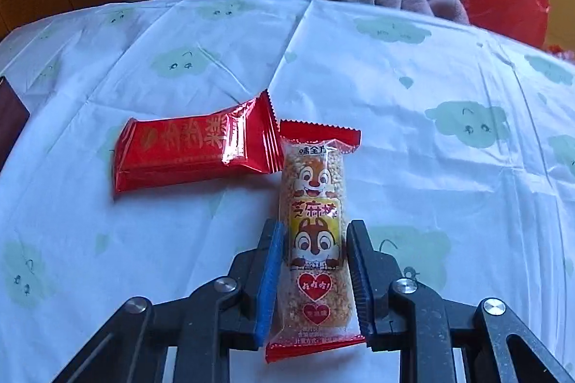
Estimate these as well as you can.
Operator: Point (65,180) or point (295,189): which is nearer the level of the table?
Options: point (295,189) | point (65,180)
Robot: point (65,180)
